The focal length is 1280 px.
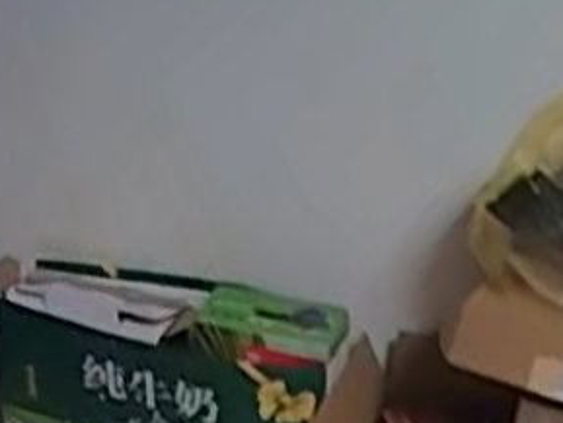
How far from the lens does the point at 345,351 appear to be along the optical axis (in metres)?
1.79

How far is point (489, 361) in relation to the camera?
64.80 inches

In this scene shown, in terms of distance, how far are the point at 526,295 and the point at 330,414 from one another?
0.31 m

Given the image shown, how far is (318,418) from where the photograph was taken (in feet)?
5.73

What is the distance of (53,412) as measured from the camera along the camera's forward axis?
1847 millimetres

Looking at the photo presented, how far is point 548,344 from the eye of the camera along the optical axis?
5.275ft

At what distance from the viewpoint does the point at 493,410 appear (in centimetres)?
187.2

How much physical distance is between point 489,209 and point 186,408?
500 millimetres

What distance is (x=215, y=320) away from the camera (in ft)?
5.89

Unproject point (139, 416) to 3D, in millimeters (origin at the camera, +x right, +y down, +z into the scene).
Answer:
(-203, 295, 1825)

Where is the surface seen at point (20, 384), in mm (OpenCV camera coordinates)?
(-383, 255, 1848)

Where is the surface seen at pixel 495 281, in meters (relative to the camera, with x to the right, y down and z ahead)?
(0.257, 0.089, 1.639)

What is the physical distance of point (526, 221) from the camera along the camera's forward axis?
159.5 cm

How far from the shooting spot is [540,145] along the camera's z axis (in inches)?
60.97
